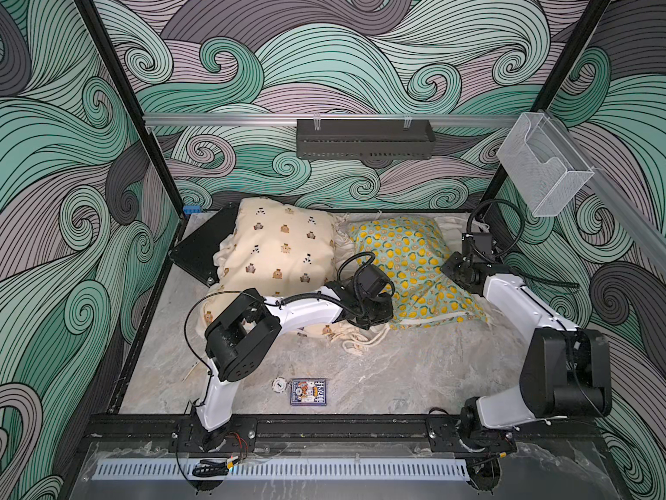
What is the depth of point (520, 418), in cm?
52.7
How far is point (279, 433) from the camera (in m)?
0.77
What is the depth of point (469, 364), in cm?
86.7
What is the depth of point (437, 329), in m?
0.92
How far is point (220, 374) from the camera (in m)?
0.50
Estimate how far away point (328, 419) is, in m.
0.78
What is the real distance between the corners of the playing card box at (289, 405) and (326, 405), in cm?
9.2
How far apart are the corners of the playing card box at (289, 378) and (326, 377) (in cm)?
9.5
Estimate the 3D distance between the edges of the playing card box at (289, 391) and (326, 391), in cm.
9.5
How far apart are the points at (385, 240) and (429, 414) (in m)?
0.49
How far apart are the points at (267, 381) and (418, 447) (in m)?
0.39
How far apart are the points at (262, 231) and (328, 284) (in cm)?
36.6
